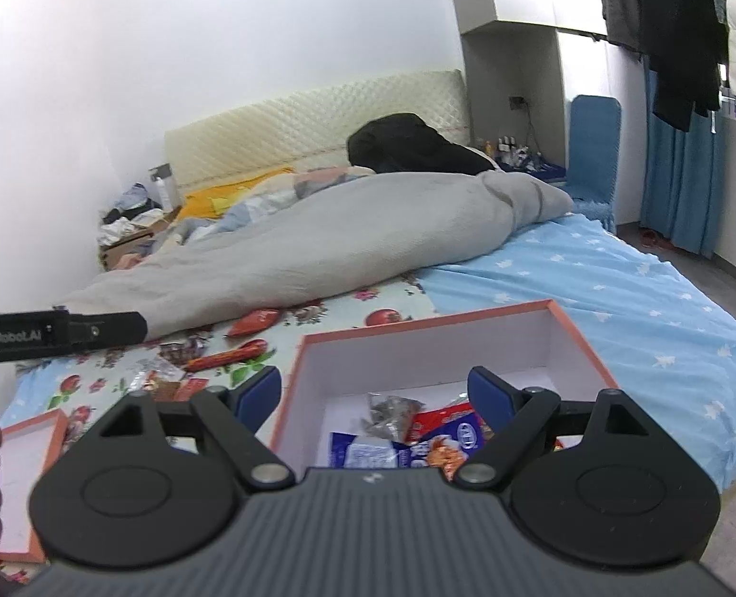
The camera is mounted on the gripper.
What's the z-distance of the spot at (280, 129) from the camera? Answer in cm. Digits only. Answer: 178
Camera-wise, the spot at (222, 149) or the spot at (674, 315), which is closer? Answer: spot at (674, 315)
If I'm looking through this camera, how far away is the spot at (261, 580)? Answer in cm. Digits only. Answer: 3
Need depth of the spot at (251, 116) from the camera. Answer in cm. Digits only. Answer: 173
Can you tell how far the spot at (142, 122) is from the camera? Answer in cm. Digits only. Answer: 170
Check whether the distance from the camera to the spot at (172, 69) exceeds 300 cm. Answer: No
